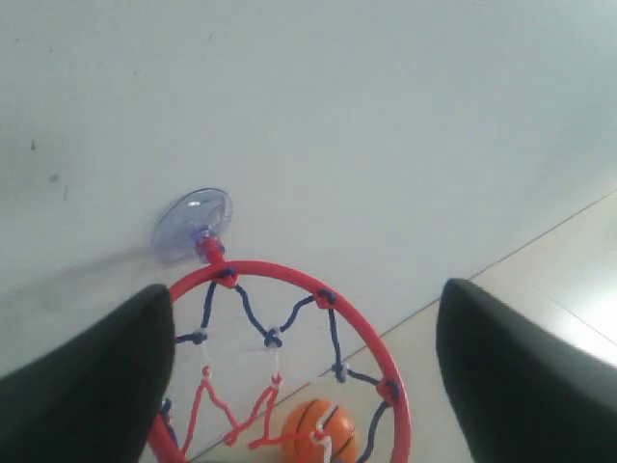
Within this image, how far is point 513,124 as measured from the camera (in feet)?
1.319

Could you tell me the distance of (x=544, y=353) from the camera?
8.2 centimetres

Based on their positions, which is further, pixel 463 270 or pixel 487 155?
pixel 463 270

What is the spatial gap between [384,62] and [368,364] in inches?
14.28

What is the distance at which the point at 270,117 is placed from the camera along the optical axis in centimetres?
19.4

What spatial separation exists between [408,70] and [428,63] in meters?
0.016

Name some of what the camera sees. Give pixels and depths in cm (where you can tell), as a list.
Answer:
- hoop (318, 288)
- orange ball (301, 419): 41.8 cm

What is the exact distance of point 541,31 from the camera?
32.3 centimetres

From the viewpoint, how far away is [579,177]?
817mm

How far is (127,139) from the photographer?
15.5 centimetres

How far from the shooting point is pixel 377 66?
0.222 metres

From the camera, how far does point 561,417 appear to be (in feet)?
0.229

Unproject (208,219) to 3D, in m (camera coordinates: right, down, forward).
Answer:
(-0.042, 0.004, 0.204)

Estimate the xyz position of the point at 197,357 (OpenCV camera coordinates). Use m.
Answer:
(-0.060, 0.081, 0.263)

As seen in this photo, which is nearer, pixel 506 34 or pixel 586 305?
pixel 506 34

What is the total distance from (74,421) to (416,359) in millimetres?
512

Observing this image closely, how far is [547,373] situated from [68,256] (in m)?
0.151

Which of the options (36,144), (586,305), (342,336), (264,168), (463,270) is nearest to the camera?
(36,144)
